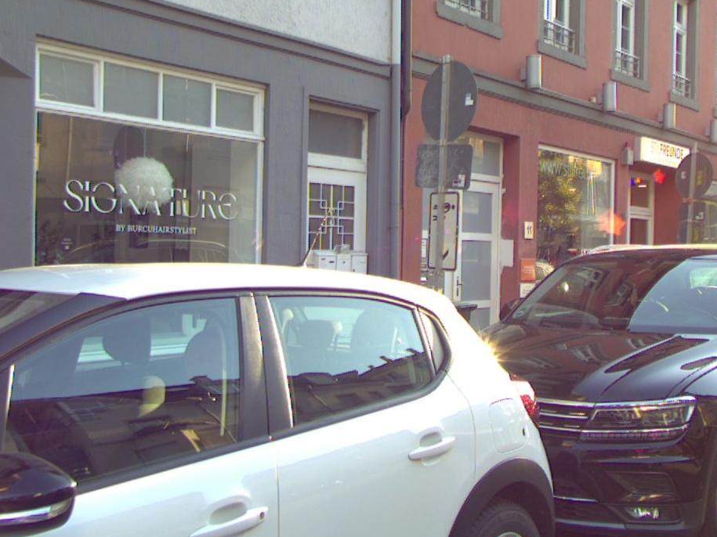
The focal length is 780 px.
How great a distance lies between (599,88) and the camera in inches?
497

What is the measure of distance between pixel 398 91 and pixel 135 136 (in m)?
3.59

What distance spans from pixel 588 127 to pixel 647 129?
2.03 metres

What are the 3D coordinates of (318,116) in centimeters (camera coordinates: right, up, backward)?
(-52, 185, -979)

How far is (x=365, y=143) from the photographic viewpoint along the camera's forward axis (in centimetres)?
893

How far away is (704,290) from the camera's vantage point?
6698 millimetres

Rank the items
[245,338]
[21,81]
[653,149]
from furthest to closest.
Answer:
[653,149] → [21,81] → [245,338]

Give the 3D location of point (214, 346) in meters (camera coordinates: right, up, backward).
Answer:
(-0.70, -0.36, -3.72)

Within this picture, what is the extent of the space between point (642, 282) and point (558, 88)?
6.18 meters

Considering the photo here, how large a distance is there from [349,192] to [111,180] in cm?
345

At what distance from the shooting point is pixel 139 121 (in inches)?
264

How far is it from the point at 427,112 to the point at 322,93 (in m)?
2.26

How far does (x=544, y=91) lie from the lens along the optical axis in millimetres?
11293

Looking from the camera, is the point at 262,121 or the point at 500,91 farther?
the point at 500,91

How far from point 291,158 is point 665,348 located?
462cm

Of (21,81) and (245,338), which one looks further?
(21,81)

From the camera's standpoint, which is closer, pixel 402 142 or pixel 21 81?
pixel 21 81

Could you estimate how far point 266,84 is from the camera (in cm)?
770

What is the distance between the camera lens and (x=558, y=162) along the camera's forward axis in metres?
14.4

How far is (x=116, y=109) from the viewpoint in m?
6.53

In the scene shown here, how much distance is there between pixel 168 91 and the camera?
7.14 m

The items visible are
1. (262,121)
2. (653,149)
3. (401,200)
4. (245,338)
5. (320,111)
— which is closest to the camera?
(245,338)

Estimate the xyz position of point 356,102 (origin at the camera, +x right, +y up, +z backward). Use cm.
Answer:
(-4, 175, -853)
